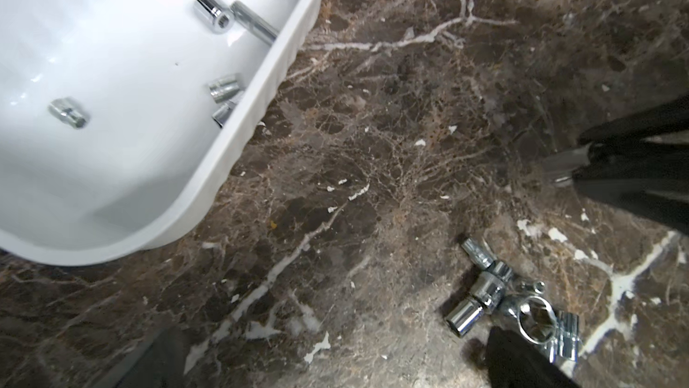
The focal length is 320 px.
Lining the jaws up with the storage box @ (45, 39) requires a translation of 18.9cm to the left and 6.4cm up.
The forward distance from the fingertips along the approach axis to the storage box @ (45, 39) is 15.2cm.
